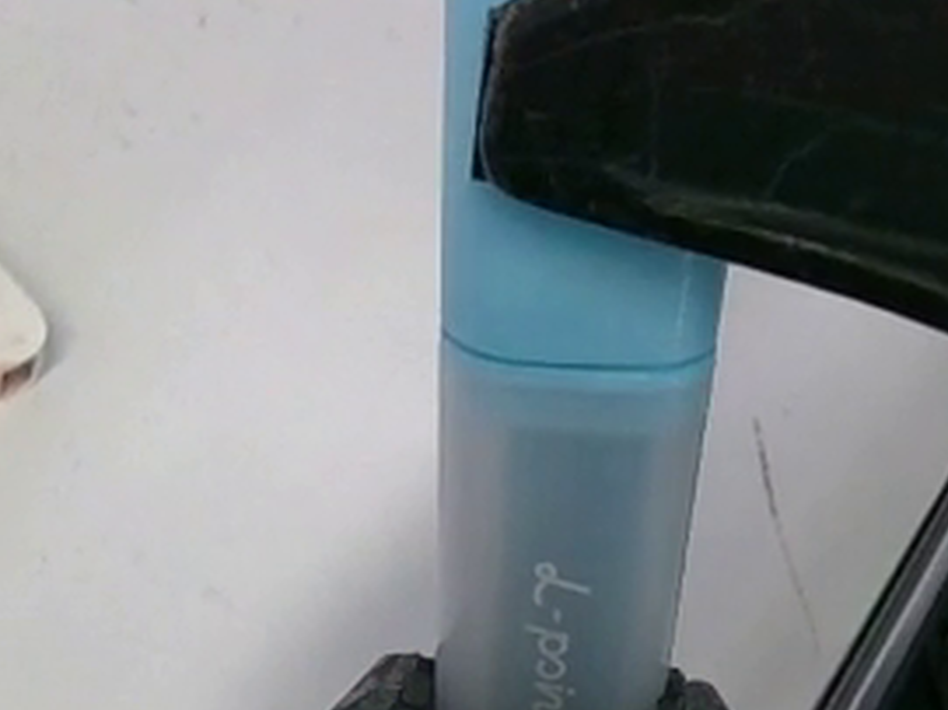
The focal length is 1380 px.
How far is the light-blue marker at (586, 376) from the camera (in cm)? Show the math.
Physical size ≈ 2.3 cm
Opposite edges: (442, 362), (706, 389)
Size in the image = sqrt((706 - 442)^2 + (389 - 362)^2) = 265 px
Distance = focal length * physical size / size in the image = 1380 * 2.3 / 265 = 12.0 cm
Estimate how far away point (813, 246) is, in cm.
10.1
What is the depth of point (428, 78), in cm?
54.5
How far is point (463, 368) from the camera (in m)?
0.116
